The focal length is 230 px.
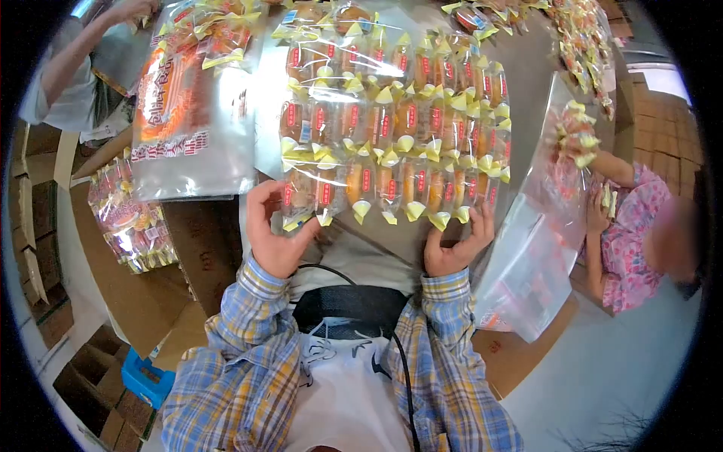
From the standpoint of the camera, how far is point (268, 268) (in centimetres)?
28.7

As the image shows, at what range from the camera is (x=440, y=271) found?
351 millimetres

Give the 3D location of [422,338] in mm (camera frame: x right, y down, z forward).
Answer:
(108, 188, 336)

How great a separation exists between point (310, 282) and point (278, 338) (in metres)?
0.14

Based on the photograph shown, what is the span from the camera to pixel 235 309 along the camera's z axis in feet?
0.98

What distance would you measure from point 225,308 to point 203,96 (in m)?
0.33

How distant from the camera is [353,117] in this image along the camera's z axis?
248 millimetres

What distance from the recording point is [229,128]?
0.28 metres

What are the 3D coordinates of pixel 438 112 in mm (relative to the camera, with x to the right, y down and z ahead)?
(104, -140, 257)

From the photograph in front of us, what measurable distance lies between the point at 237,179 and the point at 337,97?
0.600 ft

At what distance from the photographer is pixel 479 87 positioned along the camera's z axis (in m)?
0.27

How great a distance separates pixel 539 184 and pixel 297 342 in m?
0.57

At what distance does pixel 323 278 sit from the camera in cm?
43.1

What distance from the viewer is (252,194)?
0.874 feet

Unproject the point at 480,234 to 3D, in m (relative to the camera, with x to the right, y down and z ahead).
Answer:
(0.176, 0.015, 0.297)

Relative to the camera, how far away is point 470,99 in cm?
26.6

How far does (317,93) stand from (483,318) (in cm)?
52.6

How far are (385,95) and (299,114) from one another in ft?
0.35
